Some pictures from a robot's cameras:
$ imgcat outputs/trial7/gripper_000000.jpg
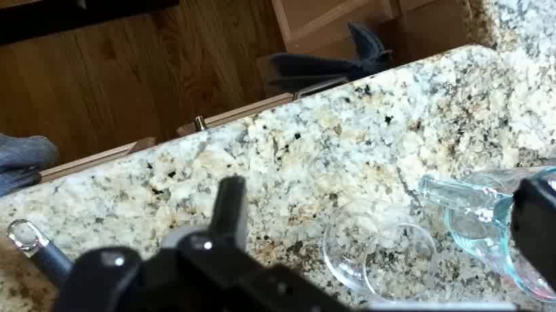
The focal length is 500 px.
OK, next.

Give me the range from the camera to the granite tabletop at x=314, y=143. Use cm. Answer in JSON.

{"value_cm": 46.9}

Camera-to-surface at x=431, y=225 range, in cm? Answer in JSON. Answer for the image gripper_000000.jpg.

{"value_cm": 50.6}

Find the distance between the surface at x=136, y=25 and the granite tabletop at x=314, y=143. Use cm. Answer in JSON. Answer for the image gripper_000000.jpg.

{"value_cm": 101.7}

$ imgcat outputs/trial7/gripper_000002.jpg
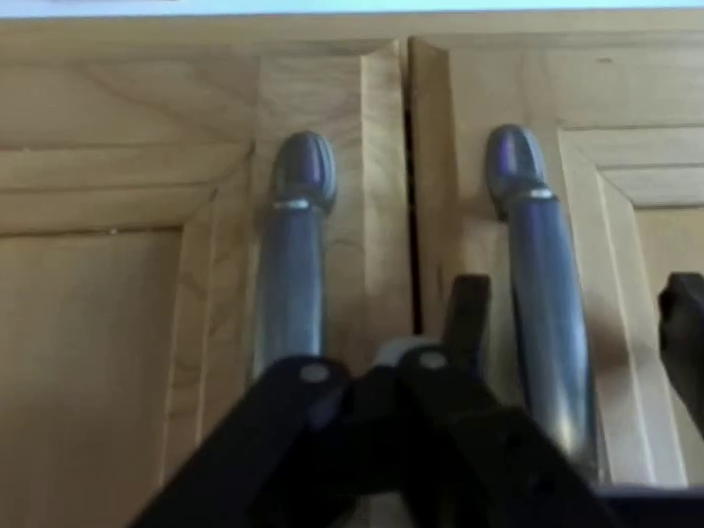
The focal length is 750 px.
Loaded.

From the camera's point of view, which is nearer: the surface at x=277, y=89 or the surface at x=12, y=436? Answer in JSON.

{"value": "surface at x=12, y=436"}

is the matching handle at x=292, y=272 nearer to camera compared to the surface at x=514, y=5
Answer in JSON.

{"value": true}

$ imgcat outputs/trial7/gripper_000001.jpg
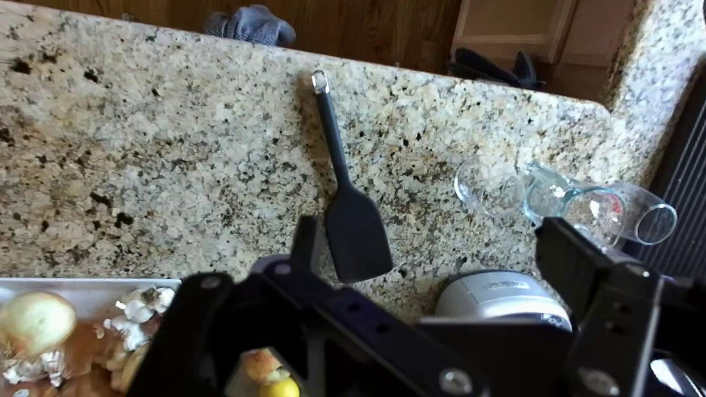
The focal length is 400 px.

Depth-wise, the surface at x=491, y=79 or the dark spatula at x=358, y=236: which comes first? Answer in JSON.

{"value": "dark spatula at x=358, y=236"}

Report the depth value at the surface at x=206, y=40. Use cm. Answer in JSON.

{"value_cm": 52.7}

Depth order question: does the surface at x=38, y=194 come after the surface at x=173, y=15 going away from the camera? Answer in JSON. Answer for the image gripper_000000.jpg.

{"value": false}

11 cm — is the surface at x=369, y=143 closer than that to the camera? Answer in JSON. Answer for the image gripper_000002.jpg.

{"value": false}

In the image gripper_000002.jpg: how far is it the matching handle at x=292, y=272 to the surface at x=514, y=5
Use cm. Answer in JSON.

{"value_cm": 56.0}

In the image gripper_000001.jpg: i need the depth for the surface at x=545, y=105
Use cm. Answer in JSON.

{"value_cm": 63.4}

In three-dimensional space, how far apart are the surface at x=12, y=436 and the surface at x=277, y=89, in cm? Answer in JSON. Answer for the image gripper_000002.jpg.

{"value_cm": 10.5}

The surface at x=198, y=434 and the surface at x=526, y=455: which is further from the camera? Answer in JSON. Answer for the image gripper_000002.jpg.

{"value": "surface at x=198, y=434"}

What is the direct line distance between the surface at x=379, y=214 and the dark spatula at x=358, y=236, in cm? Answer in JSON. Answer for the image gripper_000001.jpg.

{"value_cm": 4.8}

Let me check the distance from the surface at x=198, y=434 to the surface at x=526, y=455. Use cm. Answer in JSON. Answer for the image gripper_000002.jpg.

{"value_cm": 9.6}

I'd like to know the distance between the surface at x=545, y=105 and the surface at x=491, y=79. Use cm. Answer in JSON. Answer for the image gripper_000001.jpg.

{"value_cm": 18.7}

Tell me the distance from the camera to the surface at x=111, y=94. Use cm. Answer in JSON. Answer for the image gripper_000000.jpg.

{"value_cm": 133.2}

